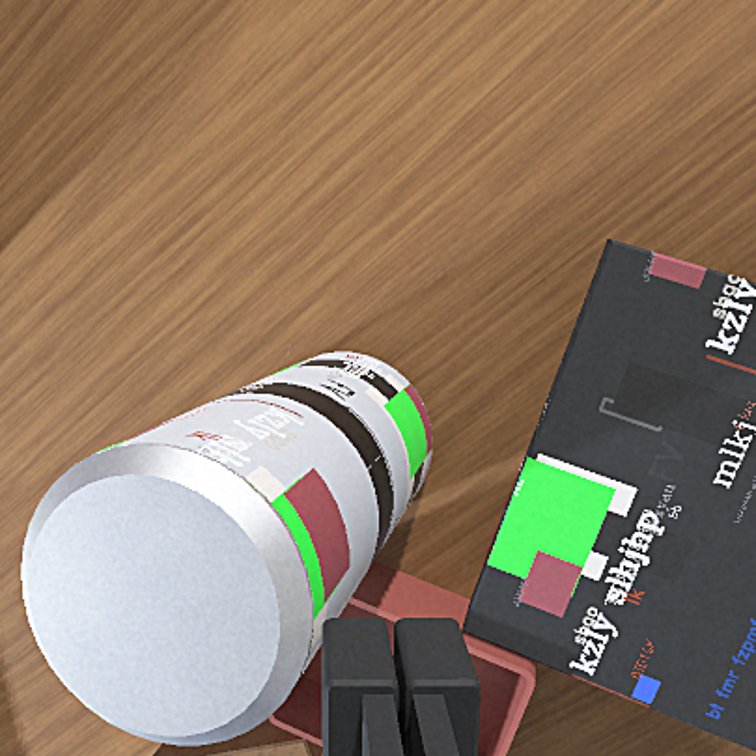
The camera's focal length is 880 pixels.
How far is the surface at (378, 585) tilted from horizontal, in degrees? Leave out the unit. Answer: 90
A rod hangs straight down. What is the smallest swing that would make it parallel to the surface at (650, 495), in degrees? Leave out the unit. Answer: 90
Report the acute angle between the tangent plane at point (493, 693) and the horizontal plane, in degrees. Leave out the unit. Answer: 0
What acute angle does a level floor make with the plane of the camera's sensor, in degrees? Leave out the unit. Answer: 15
